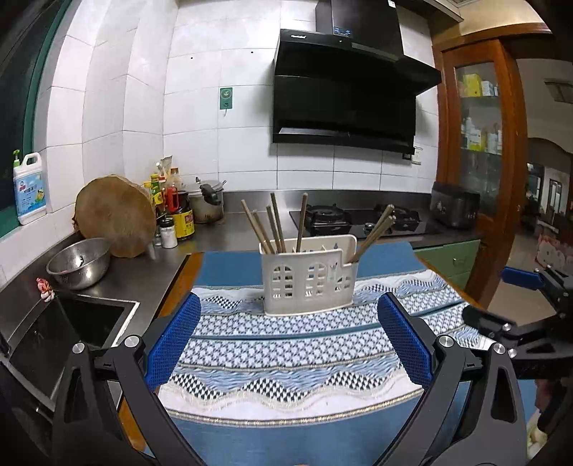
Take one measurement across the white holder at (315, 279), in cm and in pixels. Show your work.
Physical size ≈ 15.4 cm
Edge pixels: (307, 237), (313, 312)
Apparent size = sqrt((313 - 307)^2 + (312 - 237)^2) = 75 px
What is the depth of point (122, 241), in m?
0.631
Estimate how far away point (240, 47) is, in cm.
90.1
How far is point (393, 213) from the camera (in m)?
1.091
